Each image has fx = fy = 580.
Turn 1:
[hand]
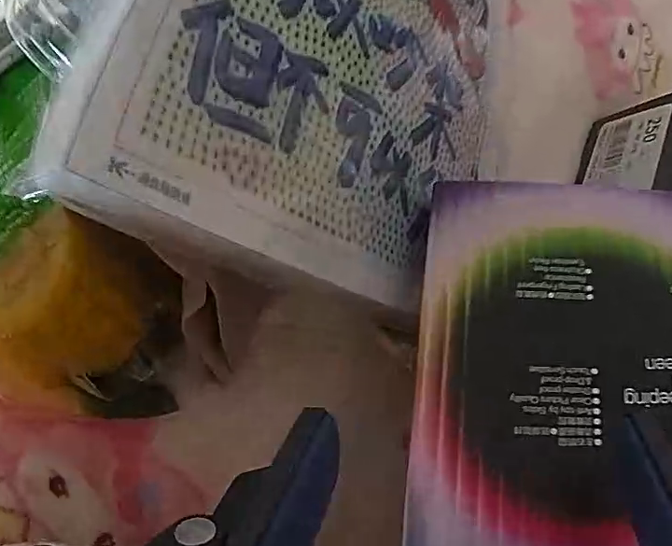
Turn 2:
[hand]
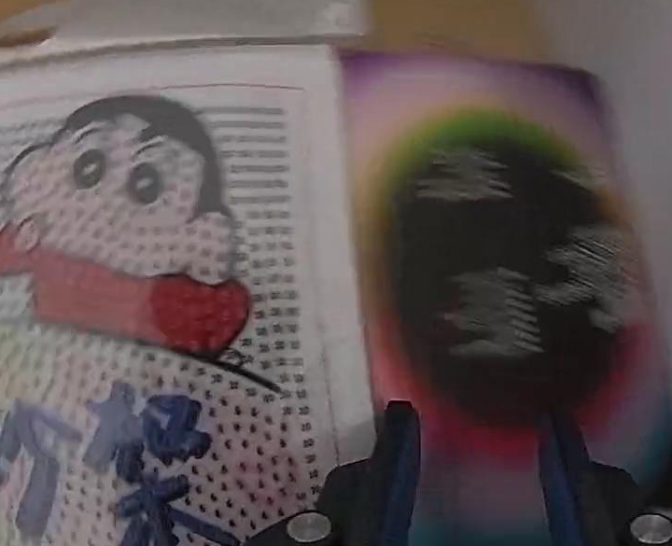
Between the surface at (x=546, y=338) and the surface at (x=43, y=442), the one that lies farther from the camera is the surface at (x=546, y=338).
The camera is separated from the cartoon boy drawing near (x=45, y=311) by 121 mm.
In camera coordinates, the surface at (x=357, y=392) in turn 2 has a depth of 133 mm.
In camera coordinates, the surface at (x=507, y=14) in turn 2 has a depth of 193 mm.
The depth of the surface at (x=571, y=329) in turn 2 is 149 mm.
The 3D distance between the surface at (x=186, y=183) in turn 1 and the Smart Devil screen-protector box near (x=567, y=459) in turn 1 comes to 113 mm.
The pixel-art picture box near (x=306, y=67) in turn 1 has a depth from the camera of 151 mm.
